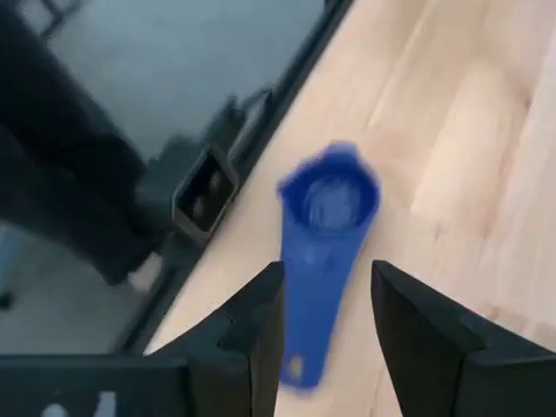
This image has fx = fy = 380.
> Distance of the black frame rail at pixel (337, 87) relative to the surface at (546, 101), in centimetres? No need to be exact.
About 13 centimetres.
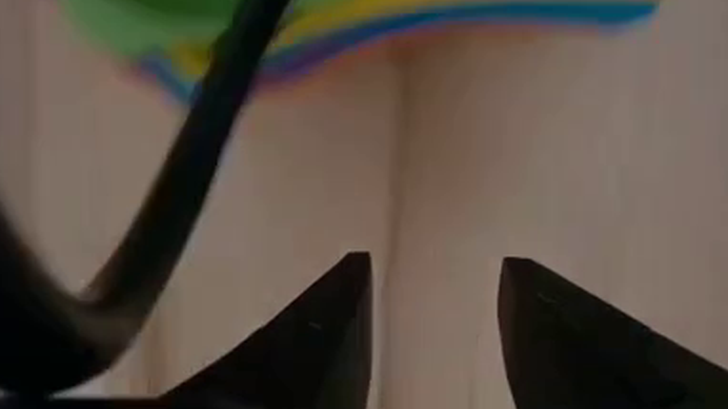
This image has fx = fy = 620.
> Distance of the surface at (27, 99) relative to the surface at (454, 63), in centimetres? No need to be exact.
About 13 centimetres.
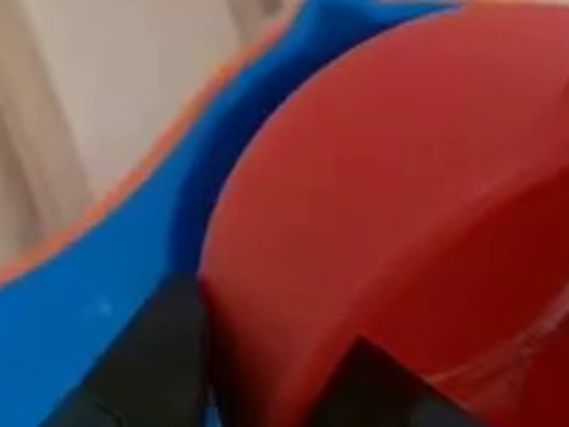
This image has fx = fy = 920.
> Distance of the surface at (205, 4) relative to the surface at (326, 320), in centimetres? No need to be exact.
About 13 centimetres.
